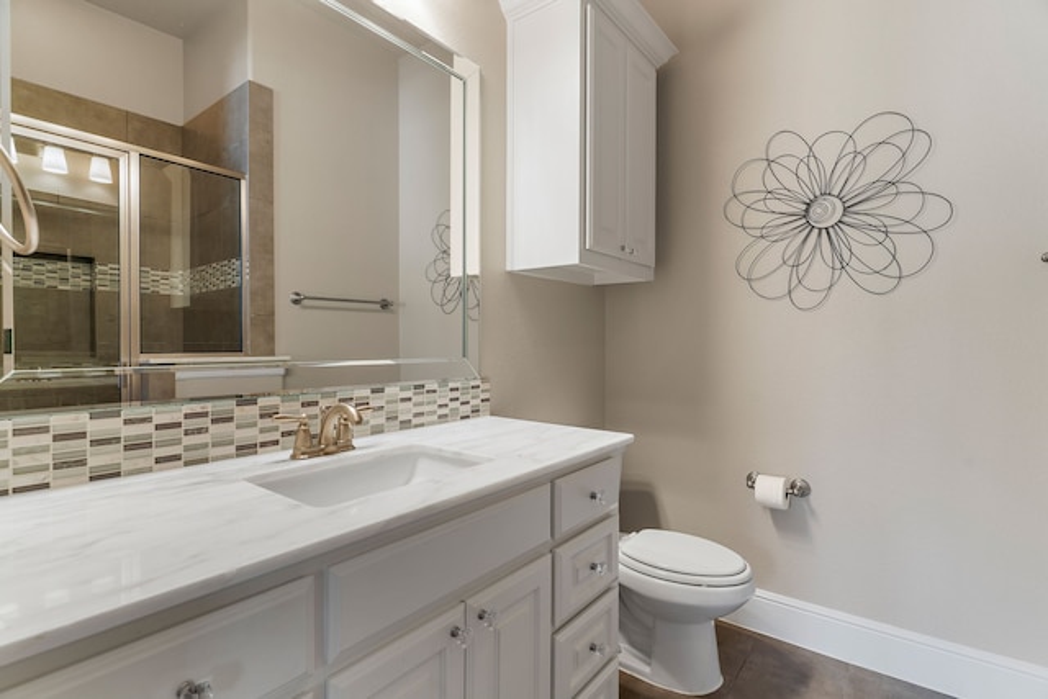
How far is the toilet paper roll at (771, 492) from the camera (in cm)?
189.2
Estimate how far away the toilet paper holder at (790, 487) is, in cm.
190.0
